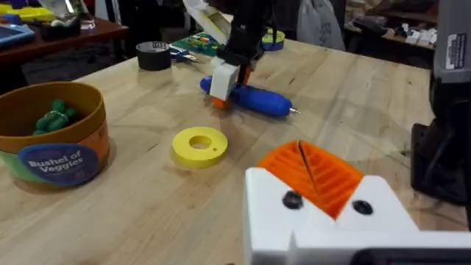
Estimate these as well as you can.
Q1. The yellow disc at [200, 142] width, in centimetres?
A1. 8 centimetres

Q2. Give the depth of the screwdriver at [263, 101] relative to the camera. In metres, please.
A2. 0.52 metres

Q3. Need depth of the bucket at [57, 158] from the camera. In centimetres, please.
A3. 32 centimetres

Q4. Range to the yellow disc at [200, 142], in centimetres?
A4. 45 centimetres

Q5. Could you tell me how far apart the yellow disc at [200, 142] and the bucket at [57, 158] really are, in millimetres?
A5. 203 millimetres

